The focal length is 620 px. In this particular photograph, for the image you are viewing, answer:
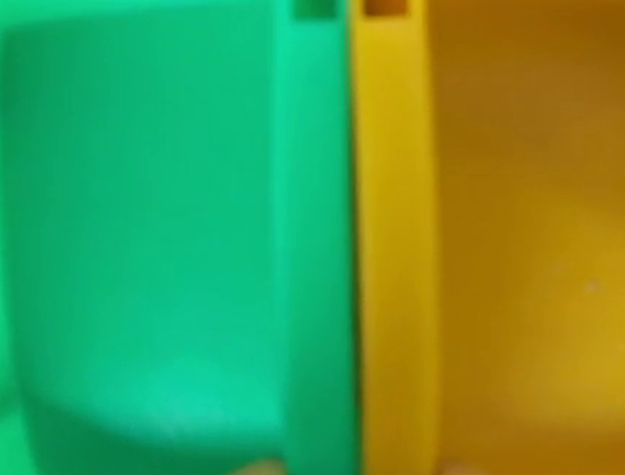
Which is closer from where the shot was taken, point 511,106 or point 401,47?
point 401,47

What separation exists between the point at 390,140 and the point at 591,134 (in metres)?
0.096

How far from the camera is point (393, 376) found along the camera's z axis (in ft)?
0.256

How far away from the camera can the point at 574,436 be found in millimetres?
156

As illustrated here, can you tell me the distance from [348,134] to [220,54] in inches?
3.44

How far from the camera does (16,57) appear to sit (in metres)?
0.159

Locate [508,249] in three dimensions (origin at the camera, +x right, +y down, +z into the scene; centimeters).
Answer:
(5.0, 0.4, 15.2)

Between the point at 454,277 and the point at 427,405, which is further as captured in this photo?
the point at 454,277

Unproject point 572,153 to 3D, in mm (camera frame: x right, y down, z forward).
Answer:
(67, -21, 148)

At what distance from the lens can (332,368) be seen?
7.9cm

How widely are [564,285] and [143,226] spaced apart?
11.3 cm

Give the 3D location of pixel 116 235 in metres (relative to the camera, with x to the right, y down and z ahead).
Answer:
(-0.054, 0.000, 0.161)

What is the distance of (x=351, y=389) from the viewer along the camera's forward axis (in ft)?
0.261

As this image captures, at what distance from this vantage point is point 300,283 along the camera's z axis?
0.259ft

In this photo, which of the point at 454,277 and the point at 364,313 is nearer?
the point at 364,313

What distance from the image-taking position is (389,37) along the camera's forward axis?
0.244 ft

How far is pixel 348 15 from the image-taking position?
0.249ft

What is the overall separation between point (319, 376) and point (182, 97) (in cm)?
9.9

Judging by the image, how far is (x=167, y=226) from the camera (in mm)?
159

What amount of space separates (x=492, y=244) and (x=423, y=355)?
0.271ft
